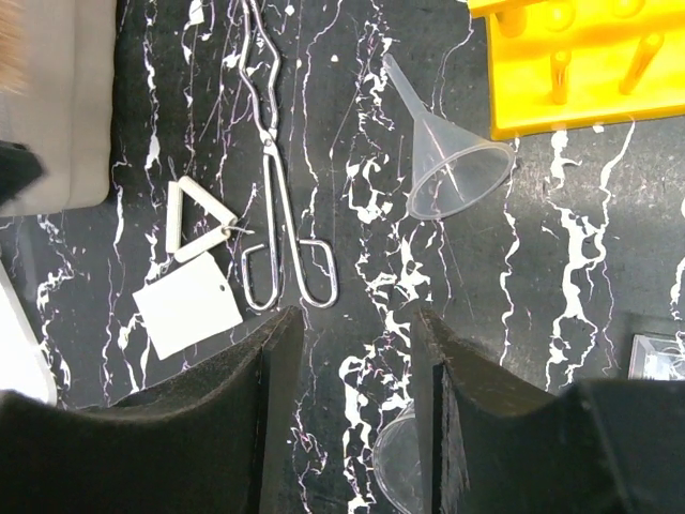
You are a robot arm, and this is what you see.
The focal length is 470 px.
sensor-to-yellow peg rack at (x=651, y=55) distance = 17.2 centimeters
the spot at (x=1, y=110) z distance from camera = 30.6 centimeters
proximity winner the spot at (x=683, y=329) vs the spot at (x=132, y=24) = the spot at (x=683, y=329)
the spot at (x=393, y=102) distance to camera = 29.1 centimeters
distance from camera to the spot at (x=355, y=33) = 29.8 centimeters
the spot at (x=150, y=167) range from camera = 38.3 centimeters
the spot at (x=123, y=209) camera range = 40.0 centimeters
